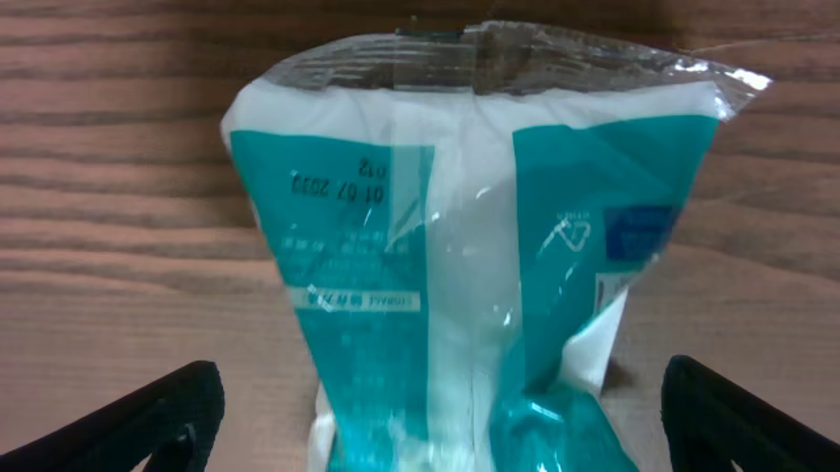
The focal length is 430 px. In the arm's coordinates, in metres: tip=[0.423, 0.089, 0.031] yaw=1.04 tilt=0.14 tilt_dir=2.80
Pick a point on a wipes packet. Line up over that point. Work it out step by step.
Wipes packet: pixel (467, 163)
Spot straight below the gripper: (419, 374)
Error right in the image ≈ 0.009 m
Error up in the image ≈ 0.048 m
Image right, in the arm's axes = (cos(yaw), sin(yaw)) = (cos(1.04), sin(1.04)) = (0.506, 0.862)
Image up, in the arm's axes = (-sin(yaw), cos(yaw)) = (-0.862, 0.506)
Move = error right × image right + error up × image up = 0.009 × (0.506, 0.862) + 0.048 × (-0.862, 0.506) = (-0.037, 0.032) m
New position = tip + move = (0.423, 0.089) + (-0.037, 0.032) = (0.386, 0.121) m
Length of the move = √((-0.037)² + 0.032²) = 0.049 m
Lined up to begin with (within 0.02 m)? 0.049 ≥ 0.02, so no
